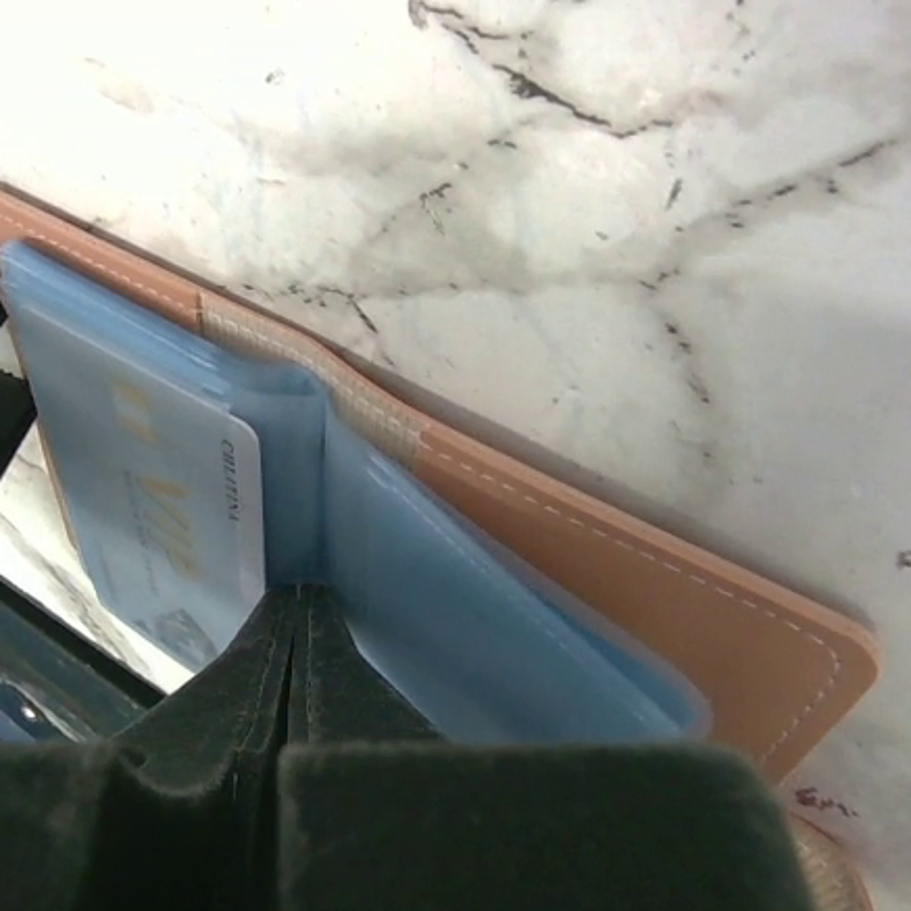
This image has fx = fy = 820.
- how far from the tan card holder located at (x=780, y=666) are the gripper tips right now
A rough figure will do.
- 8 cm.
